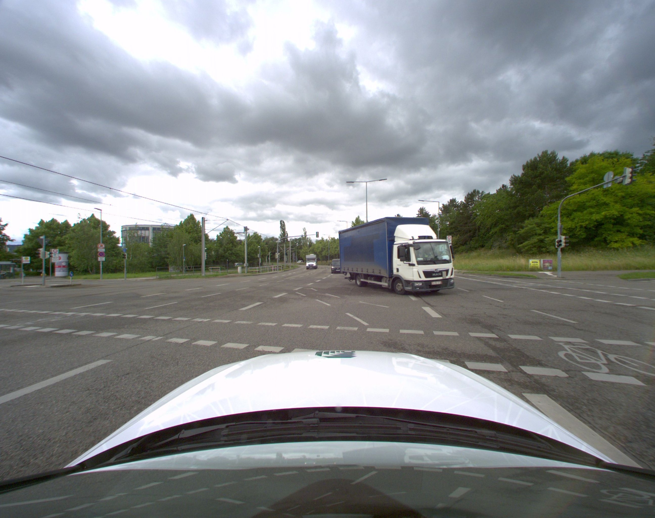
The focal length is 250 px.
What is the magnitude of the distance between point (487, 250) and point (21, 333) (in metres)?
56.2

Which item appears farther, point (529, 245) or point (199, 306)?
point (529, 245)

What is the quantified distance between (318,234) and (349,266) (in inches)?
1046

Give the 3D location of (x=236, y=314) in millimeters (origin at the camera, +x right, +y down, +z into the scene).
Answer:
(-2912, 1718, 7498)

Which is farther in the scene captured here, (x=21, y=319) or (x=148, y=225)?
(x=148, y=225)

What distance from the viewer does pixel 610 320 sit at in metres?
5.79

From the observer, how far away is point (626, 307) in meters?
7.25

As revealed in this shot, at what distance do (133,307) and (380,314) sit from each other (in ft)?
30.2

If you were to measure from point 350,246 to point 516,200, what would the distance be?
117 feet

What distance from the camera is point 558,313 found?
6647mm

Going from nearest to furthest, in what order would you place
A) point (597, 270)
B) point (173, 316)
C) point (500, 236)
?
point (173, 316) < point (597, 270) < point (500, 236)

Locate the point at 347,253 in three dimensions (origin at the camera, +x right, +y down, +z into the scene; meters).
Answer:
(1.02, -0.29, 16.33)

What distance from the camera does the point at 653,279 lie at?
1582 centimetres

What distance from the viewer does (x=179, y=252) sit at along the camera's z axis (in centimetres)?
4323

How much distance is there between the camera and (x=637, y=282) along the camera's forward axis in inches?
563

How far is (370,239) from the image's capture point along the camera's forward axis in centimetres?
1327

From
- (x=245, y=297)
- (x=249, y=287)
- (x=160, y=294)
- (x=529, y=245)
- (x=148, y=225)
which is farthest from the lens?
(x=148, y=225)

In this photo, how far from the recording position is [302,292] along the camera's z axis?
1306cm

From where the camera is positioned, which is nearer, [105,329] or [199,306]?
[105,329]

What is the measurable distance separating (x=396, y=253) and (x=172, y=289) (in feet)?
48.5

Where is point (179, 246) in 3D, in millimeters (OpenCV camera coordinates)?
(-26753, -1811, 42826)

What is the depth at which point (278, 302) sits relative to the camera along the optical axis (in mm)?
9840

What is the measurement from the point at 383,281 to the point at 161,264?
5300cm
